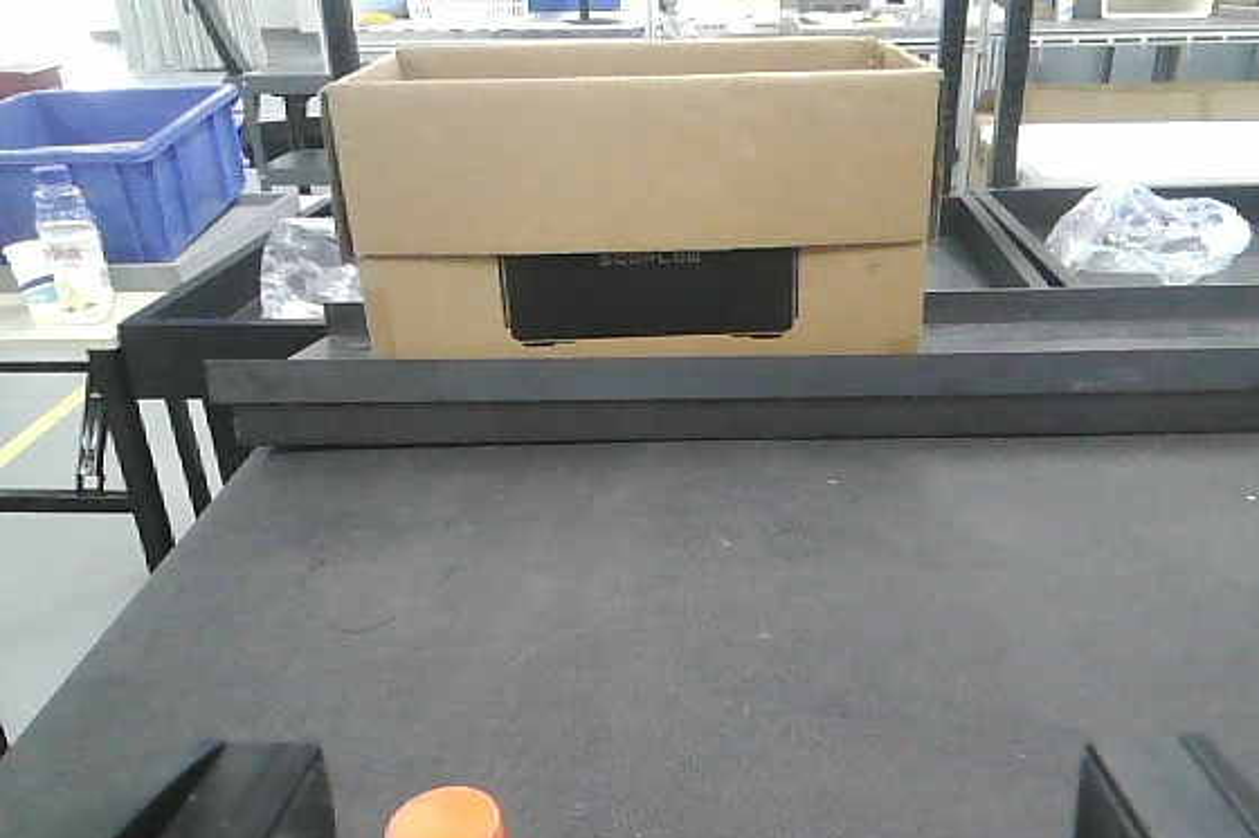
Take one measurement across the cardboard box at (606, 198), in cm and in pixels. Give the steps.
Physical size ~ 45.2 cm
Edge pixels: (346, 201), (930, 195)
Apparent size = sqrt((930 - 346)**2 + (201 - 195)**2) = 584 px
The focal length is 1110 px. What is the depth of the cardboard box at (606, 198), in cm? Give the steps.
Depth = focal length * physical size / apparent size = 1110 * 45.2 / 584 = 85.9 cm
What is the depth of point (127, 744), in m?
0.620
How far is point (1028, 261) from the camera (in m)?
1.539
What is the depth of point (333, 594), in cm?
74.8
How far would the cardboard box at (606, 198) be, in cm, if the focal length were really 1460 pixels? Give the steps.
Depth = focal length * physical size / apparent size = 1460 * 45.2 / 584 = 113.0 cm
